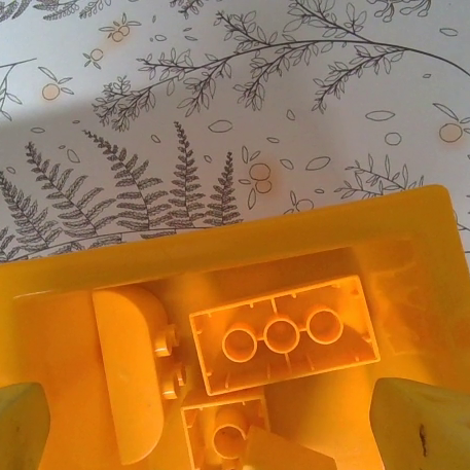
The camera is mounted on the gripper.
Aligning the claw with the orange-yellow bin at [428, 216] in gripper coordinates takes 5.2 cm to the right and 3.8 cm up.
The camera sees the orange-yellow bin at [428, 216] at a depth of 9.4 cm.
